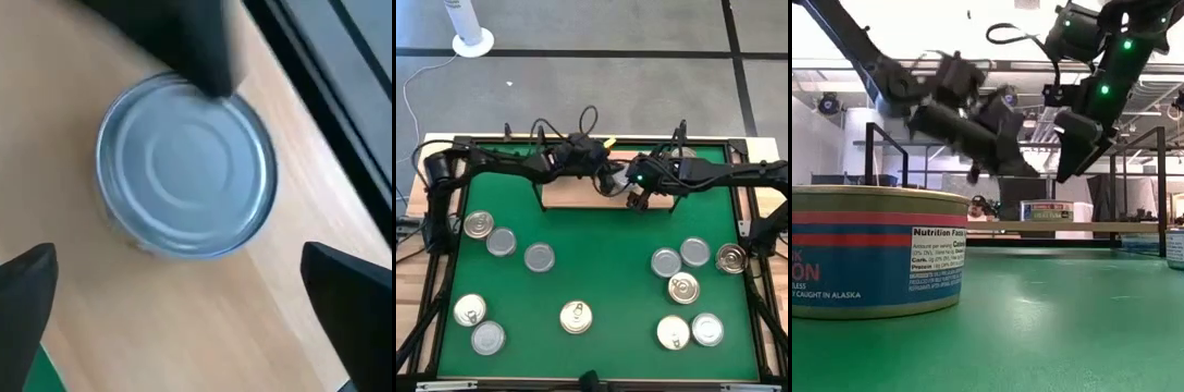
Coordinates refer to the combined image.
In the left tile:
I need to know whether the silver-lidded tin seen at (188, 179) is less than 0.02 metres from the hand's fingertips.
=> Nope
